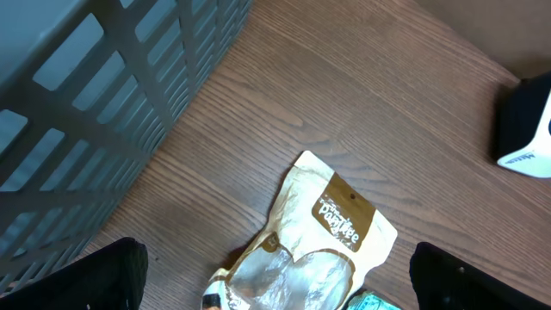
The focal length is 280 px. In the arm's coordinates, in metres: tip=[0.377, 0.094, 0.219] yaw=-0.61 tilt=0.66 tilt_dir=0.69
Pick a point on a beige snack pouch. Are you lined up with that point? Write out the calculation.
Beige snack pouch: pixel (325, 238)
Where the gripper would land, going straight down: (234, 219)
Error right in the image ≈ 0.095 m
Error up in the image ≈ -0.017 m
Image right, in the arm's axes = (cos(yaw), sin(yaw)) = (cos(-0.61), sin(-0.61)) = (0.820, -0.573)
Image up, in the arm's axes = (-sin(yaw), cos(yaw)) = (0.573, 0.820)
Move = error right * image right + error up * image up = 0.095 * (0.820, -0.573) + (-0.017) * (0.573, 0.820) = (0.068, -0.068) m
Target = tip + move = (0.377, 0.094) + (0.068, -0.068) = (0.445, 0.026) m
Length of the move = sqrt(0.068^2 + (-0.068)^2) = 0.096 m
Lined up (within 0.02 m)? 0.096 >= 0.02, so no
